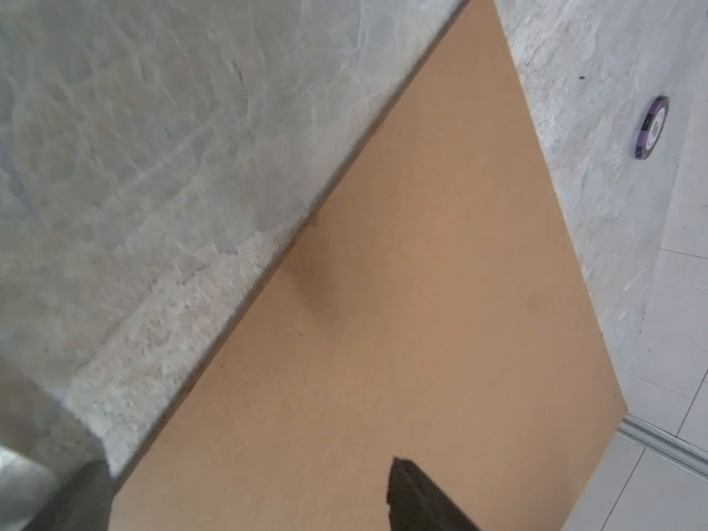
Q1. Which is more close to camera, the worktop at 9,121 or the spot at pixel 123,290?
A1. That would be the worktop at 9,121.

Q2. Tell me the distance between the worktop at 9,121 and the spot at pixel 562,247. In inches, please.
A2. Close to 10.8 inches.

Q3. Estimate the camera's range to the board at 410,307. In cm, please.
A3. Roughly 15.6 centimeters from the viewpoint.

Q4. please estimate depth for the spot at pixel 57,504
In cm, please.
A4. About 6.5 centimeters.

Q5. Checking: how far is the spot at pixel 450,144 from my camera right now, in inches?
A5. It's roughly 5.8 inches from the lens.

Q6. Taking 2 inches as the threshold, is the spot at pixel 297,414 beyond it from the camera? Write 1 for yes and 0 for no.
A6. 1

